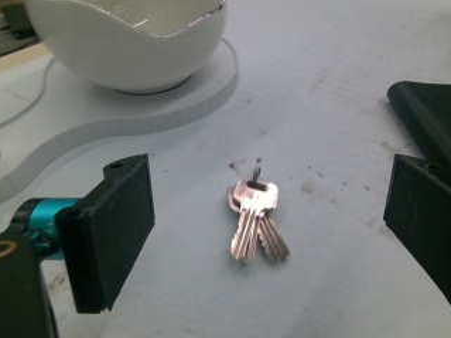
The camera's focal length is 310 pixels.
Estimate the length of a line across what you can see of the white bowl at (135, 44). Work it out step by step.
Actual size ~ 11.3 cm
Edge pixels: (47, 45), (217, 45)
Apparent size = 217 - 47 = 170 px
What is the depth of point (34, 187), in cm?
19.4
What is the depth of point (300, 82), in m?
0.282
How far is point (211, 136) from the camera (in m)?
0.230
